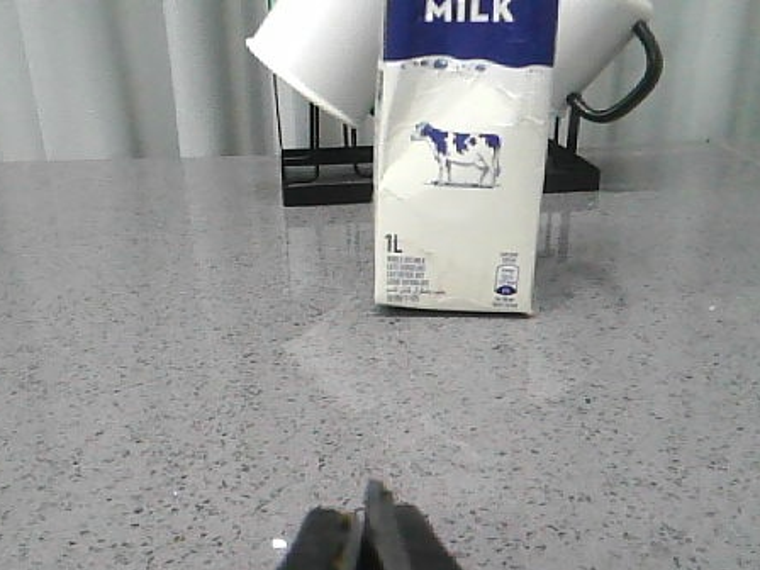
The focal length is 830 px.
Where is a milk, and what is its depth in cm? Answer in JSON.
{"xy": [463, 100], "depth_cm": 34.6}
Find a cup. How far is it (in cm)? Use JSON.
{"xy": [319, 43], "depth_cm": 50.5}
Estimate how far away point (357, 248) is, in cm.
49.2
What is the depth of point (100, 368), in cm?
35.4
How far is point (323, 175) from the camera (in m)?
0.637
